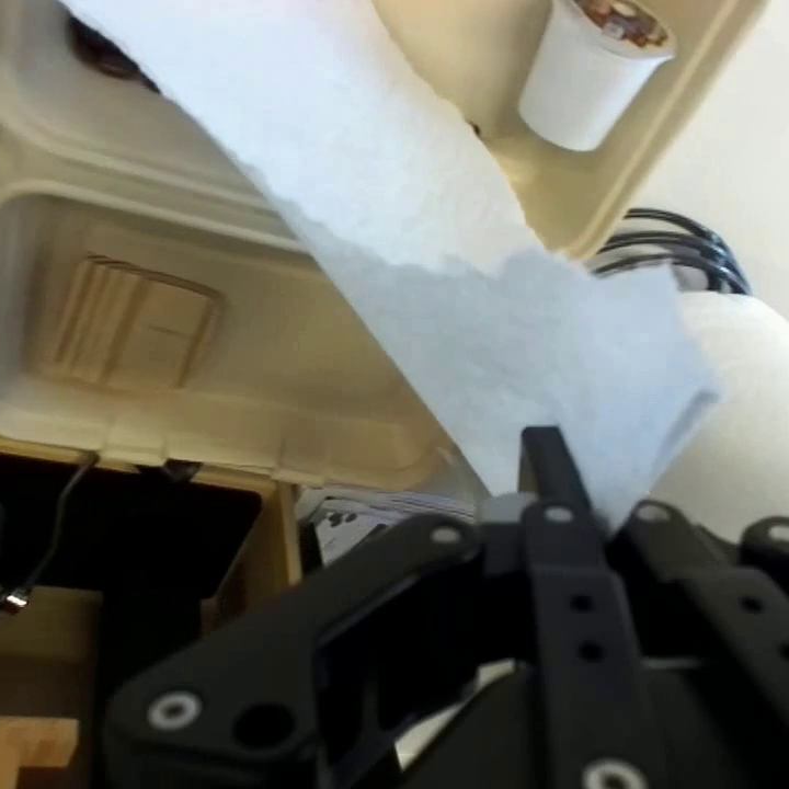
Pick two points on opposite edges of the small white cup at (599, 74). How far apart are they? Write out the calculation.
Actual span ≈ 4.1 cm
Endpoints: (537, 55), (641, 88)
Span in pixels = √((641 - 537)² + (88 - 55)²) = 109 px
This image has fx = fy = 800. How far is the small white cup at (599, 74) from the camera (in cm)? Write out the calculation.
Depth = focal length · actual span / span in pixels = 800 · 4.1 / 109 = 30.1 cm
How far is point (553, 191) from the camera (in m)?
0.355
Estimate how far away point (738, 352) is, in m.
0.341
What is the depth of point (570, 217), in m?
0.352
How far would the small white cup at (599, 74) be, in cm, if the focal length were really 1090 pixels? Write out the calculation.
Depth = focal length · actual span / span in pixels = 1090 · 4.1 / 109 = 41.0 cm
